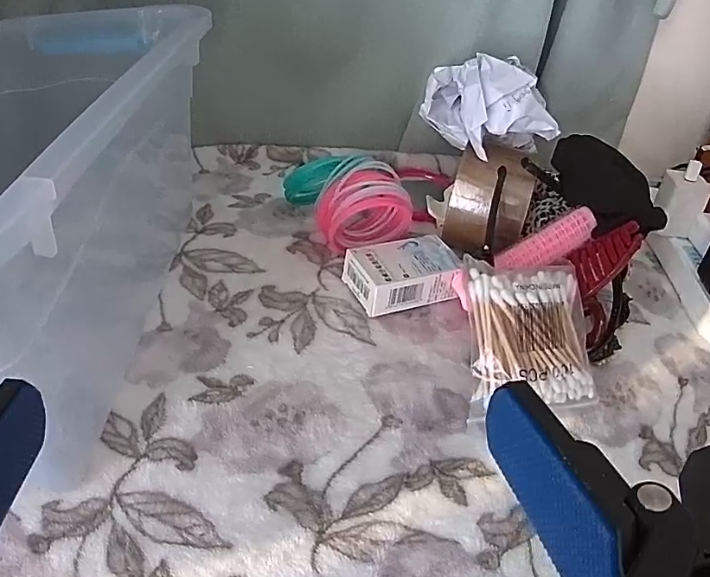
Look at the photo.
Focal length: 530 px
Does the white box at (404, 275) sit beyond the 0.5 m mark from the camera? Return a boolean. false
Does the tape roll at (490, 197) sit beyond the 0.79 m mark from the camera? Return a boolean. false
Does point (580, 109) sit beyond the 0.95 m mark from the camera? Return a boolean. false
